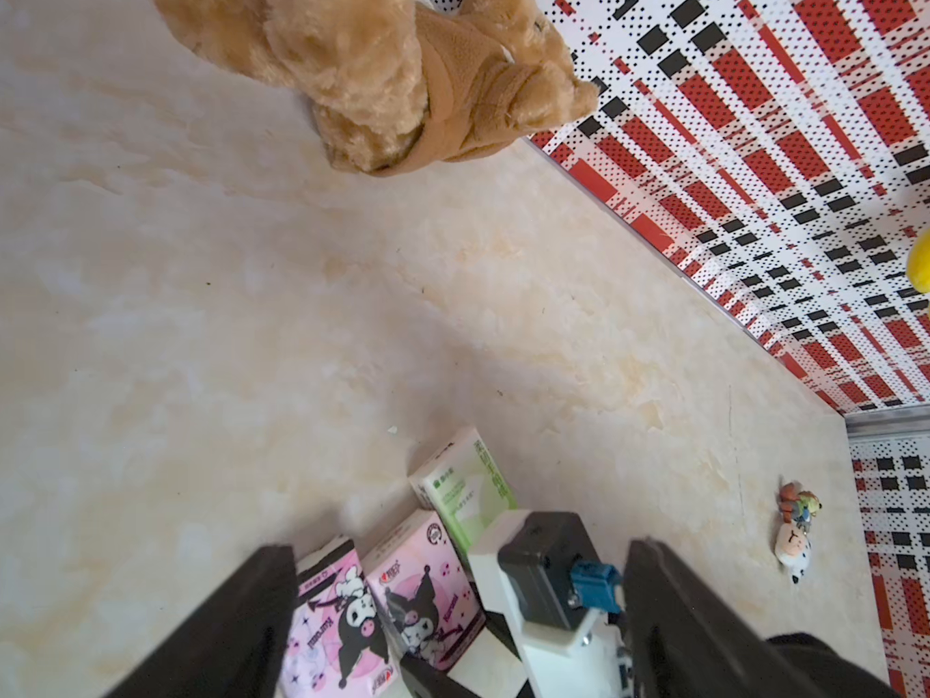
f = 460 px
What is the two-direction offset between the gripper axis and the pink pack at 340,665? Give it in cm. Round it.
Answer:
left: 6 and down: 17
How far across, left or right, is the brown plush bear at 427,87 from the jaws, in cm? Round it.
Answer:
left: 2
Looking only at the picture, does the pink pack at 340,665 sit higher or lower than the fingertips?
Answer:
lower
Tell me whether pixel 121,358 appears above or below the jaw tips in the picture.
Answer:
above
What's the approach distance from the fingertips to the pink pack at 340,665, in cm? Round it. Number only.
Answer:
7
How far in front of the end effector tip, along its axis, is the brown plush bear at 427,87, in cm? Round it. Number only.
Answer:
24
